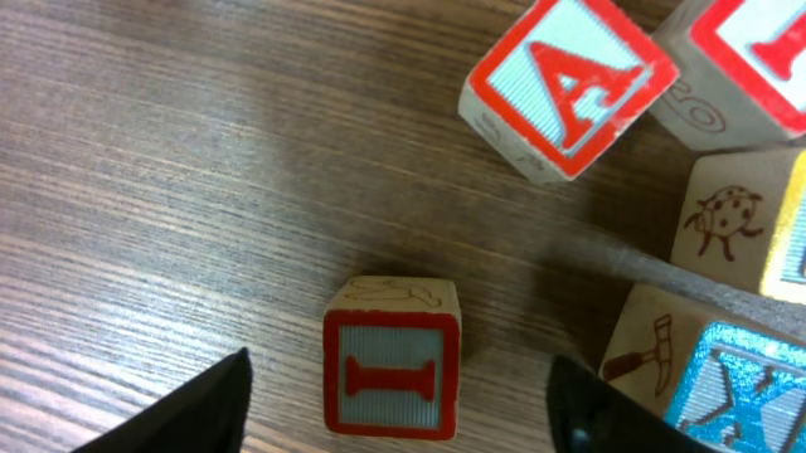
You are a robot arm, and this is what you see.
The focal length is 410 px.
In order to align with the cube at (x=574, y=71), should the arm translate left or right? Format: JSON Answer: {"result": "right"}
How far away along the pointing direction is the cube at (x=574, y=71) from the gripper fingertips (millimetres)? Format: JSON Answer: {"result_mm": 11}
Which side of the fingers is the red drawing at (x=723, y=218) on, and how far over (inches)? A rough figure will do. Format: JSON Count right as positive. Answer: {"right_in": 3}
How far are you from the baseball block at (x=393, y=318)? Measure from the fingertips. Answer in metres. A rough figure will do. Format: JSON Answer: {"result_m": 0.02}
